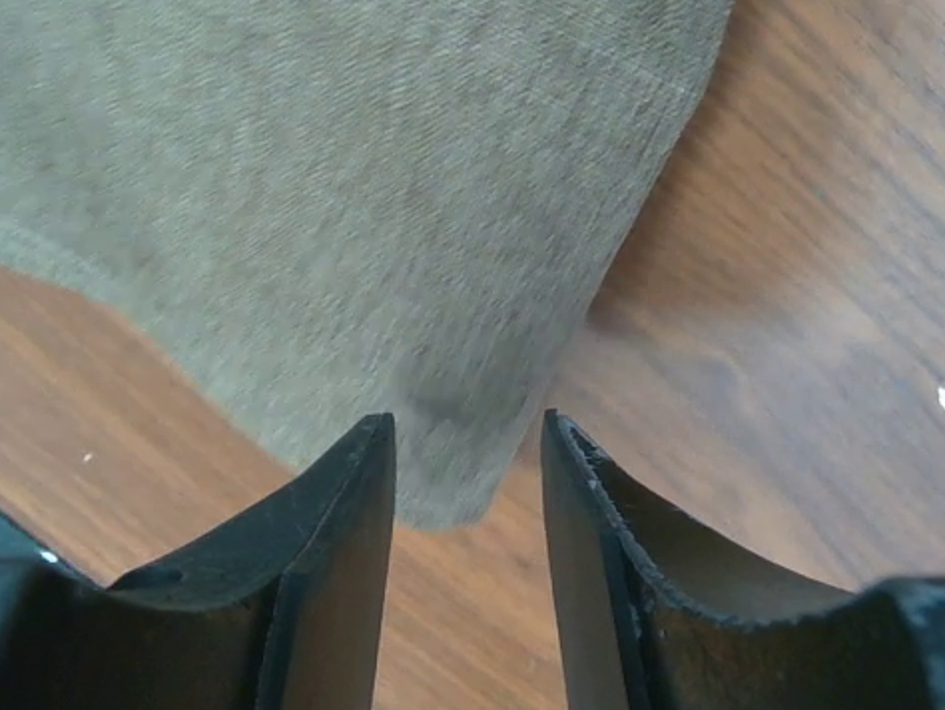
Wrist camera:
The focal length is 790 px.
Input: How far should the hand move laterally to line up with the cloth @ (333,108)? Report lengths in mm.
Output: 27 mm to the left
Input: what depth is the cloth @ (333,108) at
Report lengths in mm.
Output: 163 mm
